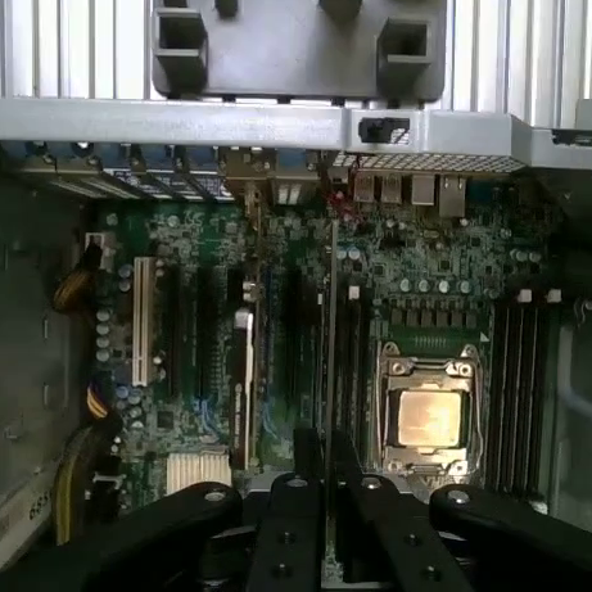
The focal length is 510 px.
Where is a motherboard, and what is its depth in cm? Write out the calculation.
Pixel: (338, 310)
Edges: (95, 354), (494, 324)
Apparent size = √((494 − 95)² + (354 − 324)²) = 400 px
Actual size ≈ 27.4 cm
Distance = focal length × actual size / apparent size = 510 × 27.4 / 400 = 34.9 cm
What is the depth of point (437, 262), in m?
0.349
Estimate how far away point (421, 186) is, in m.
0.318
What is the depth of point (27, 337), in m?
0.270
